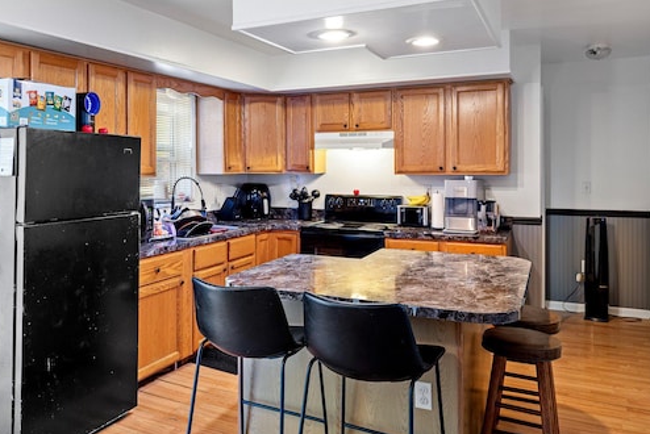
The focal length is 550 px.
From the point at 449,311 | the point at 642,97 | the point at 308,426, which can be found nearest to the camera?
the point at 449,311

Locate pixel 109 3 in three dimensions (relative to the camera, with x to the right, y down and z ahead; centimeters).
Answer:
(-128, -127, 329)

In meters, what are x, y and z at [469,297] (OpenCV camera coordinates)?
(0.53, 0.30, 2.02)

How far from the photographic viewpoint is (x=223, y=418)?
2998 millimetres

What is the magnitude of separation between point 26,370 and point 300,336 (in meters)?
1.29

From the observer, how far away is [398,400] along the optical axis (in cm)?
222

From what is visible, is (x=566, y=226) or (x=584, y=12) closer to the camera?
(x=584, y=12)

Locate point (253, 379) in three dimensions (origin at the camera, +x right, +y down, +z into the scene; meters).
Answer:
(-0.34, 0.77, 2.56)

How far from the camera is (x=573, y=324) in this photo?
4883 mm

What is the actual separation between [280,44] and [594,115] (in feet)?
11.5

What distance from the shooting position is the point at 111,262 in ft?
9.39

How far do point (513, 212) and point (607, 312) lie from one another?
4.28 feet

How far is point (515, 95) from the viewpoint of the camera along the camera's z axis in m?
4.75

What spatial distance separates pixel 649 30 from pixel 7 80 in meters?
4.30

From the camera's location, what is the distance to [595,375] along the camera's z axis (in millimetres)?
3661

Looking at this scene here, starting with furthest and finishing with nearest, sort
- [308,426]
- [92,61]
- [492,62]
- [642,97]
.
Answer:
[642,97], [492,62], [92,61], [308,426]

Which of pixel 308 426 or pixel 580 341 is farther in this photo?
pixel 580 341

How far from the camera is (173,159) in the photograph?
15.1 feet

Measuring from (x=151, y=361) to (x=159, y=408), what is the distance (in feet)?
1.31

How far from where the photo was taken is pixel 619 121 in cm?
510

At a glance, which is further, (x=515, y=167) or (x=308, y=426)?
(x=515, y=167)

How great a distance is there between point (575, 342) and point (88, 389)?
3602 mm

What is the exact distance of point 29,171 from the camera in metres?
2.40
